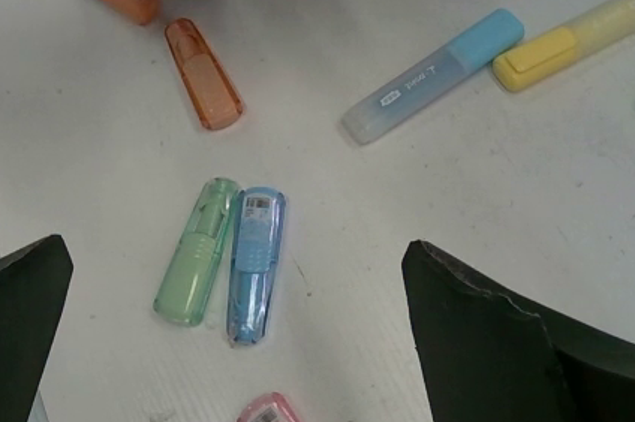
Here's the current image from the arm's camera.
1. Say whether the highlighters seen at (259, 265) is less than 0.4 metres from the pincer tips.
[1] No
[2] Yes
[2] Yes
